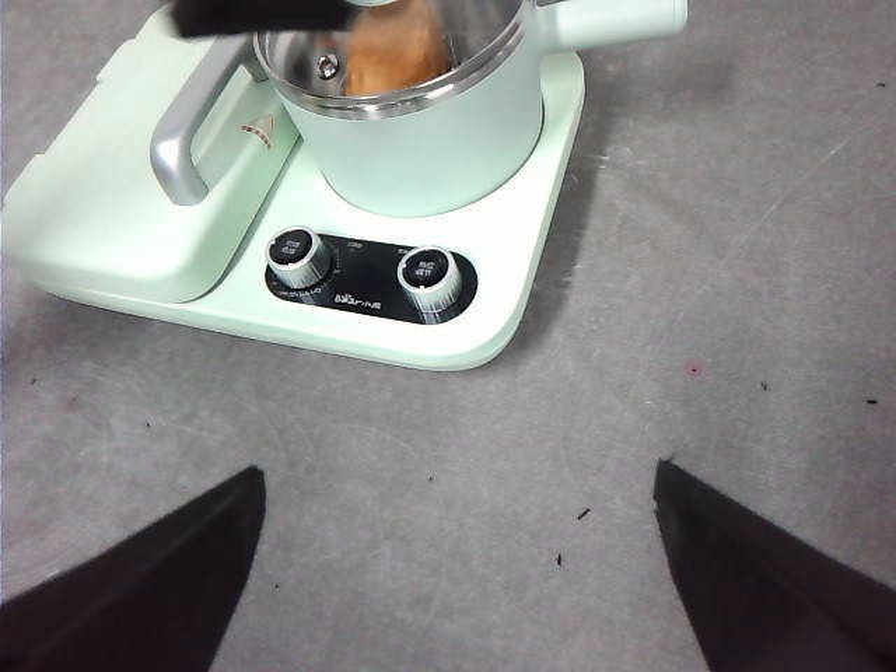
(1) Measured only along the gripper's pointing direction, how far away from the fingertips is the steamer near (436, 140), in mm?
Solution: 249 mm
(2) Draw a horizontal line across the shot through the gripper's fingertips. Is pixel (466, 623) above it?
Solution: No
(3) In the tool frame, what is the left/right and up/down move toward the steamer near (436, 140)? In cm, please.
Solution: Left: 1.3 cm, up: 4.6 cm
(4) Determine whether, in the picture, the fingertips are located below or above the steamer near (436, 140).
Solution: Below
